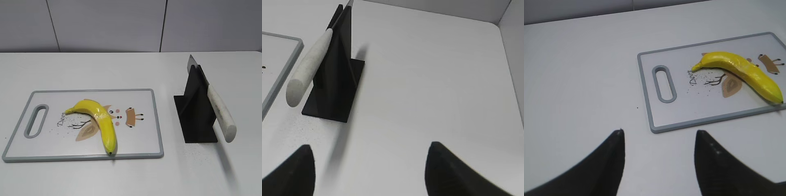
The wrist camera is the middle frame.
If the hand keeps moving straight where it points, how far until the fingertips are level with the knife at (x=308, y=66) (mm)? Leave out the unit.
176

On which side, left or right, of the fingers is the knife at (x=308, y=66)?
left

